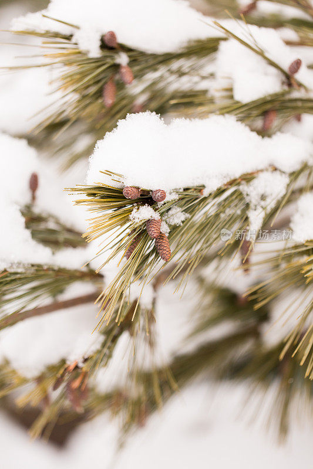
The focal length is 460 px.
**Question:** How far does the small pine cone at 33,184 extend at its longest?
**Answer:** 2.7 cm.

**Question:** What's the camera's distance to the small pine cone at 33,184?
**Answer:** 41.5 cm.

